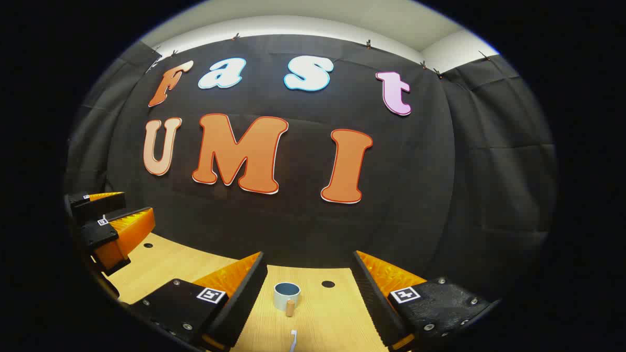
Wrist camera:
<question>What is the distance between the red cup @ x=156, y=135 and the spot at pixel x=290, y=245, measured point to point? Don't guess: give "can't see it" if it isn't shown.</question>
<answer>can't see it</answer>
